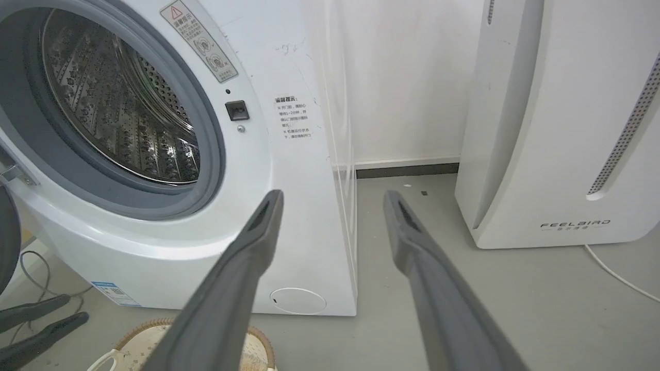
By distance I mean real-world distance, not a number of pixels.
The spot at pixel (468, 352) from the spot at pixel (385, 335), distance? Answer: approx 54.6 cm
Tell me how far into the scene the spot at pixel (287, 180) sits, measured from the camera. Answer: 31.8 cm from the camera.
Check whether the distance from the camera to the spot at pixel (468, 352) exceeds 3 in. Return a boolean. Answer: False
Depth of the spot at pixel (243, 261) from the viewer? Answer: It's roughly 7.4 cm from the lens.
